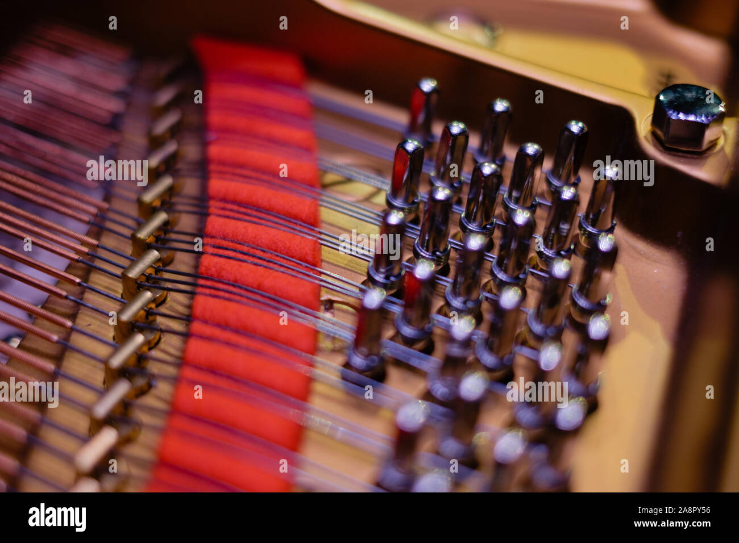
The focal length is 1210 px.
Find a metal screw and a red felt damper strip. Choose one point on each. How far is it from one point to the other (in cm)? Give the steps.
Metal screw: at (687, 117), depth ≈ 35.1 cm
Red felt damper strip: at (248, 282), depth ≈ 33.9 cm
Offset across the image ≈ 13.5 cm
Depth offset = 35.1 − 33.9 = 1.2 cm
Straight-line distance = √(offset across the image² + depth offset²) = √(13.5² + 1.2²) = 13.6 cm
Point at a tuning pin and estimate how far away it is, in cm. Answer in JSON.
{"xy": [465, 420], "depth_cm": 29.9}
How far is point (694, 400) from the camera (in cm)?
31.6
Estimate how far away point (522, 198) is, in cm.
35.3
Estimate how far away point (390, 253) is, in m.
0.34
